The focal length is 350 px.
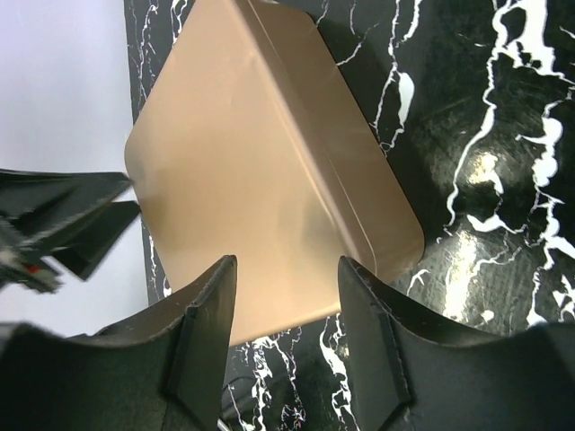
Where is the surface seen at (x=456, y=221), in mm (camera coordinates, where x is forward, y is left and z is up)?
(181, -86, -1)

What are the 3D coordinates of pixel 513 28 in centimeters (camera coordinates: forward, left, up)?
(14.9, -9.6, 8.2)

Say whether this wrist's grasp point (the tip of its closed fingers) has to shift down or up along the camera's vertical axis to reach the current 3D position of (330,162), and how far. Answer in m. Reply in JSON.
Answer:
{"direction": "up", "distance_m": 0.045}

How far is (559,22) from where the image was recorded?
13.9 cm

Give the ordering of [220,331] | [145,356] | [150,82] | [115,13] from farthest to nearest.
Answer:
[115,13] → [150,82] → [220,331] → [145,356]

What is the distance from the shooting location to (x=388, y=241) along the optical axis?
163 mm

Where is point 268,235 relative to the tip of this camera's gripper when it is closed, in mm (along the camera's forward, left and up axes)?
(35, 10, 11)

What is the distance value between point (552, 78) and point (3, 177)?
0.313 meters

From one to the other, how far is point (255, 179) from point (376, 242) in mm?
70

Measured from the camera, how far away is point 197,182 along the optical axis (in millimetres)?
222

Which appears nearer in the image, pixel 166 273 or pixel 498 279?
pixel 498 279

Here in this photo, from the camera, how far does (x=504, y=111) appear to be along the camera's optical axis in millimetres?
157

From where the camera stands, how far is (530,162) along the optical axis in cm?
15.4

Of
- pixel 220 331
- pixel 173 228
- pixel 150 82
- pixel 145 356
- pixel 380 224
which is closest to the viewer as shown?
pixel 145 356

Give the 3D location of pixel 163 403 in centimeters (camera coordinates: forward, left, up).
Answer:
(6.5, 2.4, -3.4)

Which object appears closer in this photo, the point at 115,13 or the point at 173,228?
the point at 173,228

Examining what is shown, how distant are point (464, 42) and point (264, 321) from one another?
0.175 metres

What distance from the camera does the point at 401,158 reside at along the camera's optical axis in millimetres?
196

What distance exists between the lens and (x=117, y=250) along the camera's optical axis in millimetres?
516

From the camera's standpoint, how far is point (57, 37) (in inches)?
15.64

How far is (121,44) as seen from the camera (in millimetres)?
422

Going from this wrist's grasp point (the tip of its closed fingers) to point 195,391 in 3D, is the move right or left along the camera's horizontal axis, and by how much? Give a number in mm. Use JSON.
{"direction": "left", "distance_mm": 22}

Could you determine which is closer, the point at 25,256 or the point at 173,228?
the point at 25,256

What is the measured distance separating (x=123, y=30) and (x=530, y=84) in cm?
43.4

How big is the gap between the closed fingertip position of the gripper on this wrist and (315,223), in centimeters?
2.4

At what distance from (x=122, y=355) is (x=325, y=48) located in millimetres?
209

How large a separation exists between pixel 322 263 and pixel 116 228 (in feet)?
0.701
